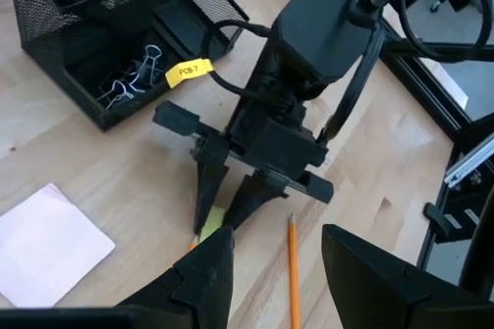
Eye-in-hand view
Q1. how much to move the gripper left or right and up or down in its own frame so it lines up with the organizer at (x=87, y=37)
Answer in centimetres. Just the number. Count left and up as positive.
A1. [15, 8]

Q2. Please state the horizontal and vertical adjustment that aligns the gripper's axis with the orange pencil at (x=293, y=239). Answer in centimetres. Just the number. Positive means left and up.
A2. [-4, -13]

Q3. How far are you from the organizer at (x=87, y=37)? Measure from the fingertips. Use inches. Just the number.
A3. 11

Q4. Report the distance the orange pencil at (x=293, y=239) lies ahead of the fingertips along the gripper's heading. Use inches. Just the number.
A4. 8

